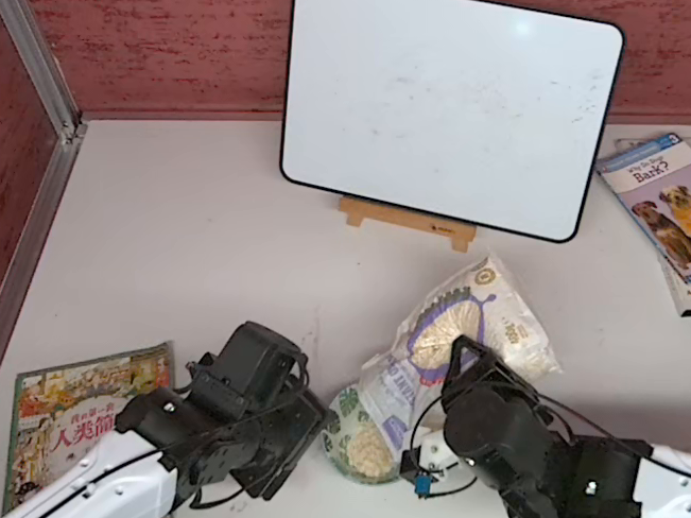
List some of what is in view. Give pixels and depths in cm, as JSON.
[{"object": "white board black frame", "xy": [491, 115], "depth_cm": 98.3}, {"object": "wooden easel stand", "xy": [460, 235], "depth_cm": 105.7}]
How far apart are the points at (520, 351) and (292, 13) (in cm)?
52.6
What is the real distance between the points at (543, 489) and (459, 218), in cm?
49.4
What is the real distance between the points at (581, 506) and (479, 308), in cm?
23.8
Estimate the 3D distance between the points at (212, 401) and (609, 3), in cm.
78.8
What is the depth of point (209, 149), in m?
1.21
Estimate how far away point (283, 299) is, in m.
1.02
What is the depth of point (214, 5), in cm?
110.2
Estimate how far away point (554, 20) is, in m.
0.92
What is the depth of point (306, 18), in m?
0.97
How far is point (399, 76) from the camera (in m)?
0.99
